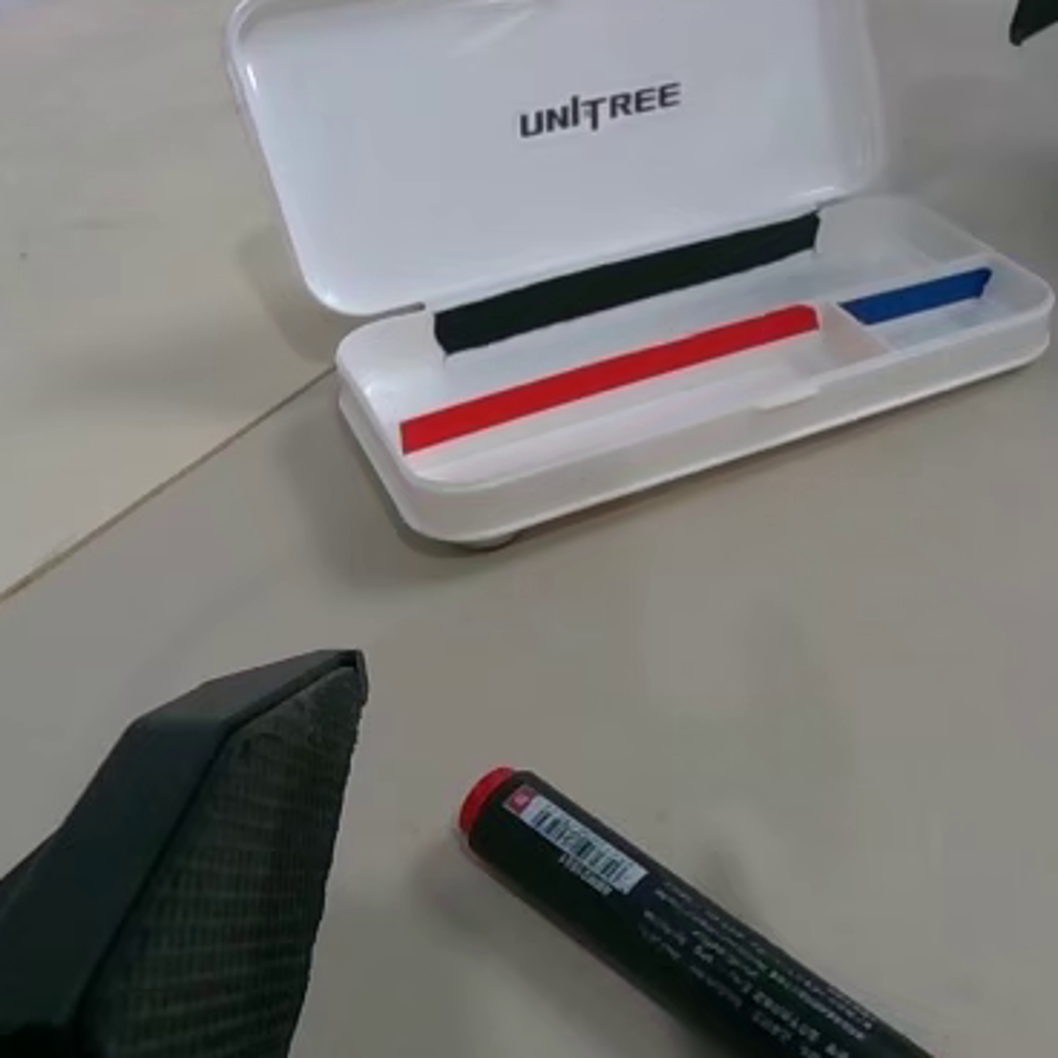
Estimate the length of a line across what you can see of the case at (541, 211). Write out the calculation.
True span ≈ 18.6 cm
Edge pixels: (312, 289), (878, 98)
Span in the image = √((878 − 312)² + (289 − 98)²) = 597 px
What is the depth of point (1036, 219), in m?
0.384
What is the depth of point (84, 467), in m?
0.305
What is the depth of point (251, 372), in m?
0.334
